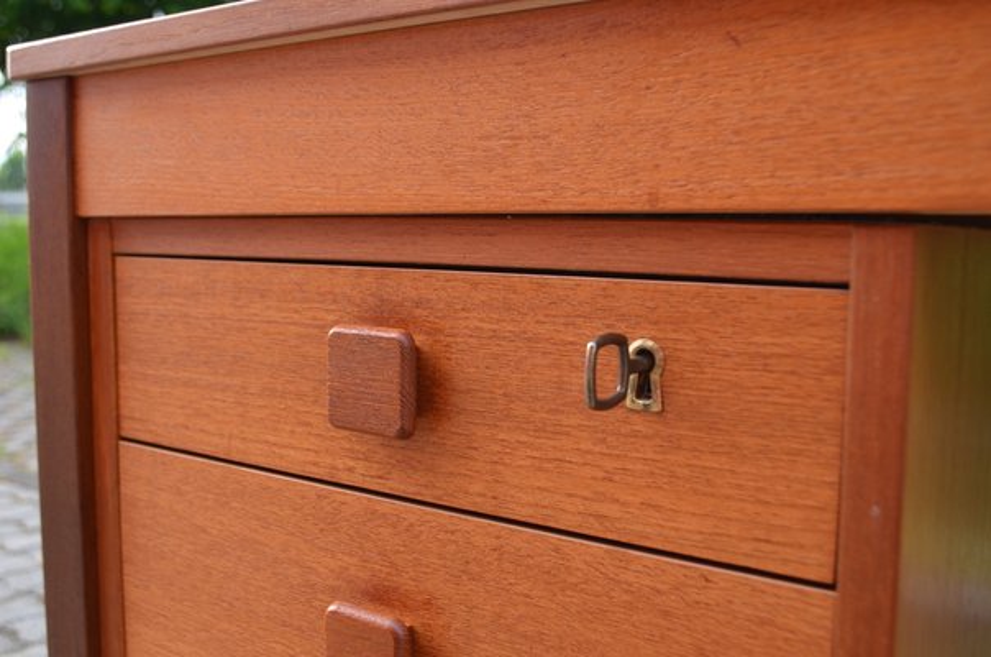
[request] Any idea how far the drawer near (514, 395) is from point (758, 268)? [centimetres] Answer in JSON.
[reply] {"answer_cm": 12.6}
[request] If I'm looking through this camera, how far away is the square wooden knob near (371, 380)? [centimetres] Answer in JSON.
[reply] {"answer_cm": 70.3}
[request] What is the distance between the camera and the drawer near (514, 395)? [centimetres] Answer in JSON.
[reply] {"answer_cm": 67.3}
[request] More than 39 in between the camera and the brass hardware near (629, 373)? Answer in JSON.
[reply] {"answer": false}
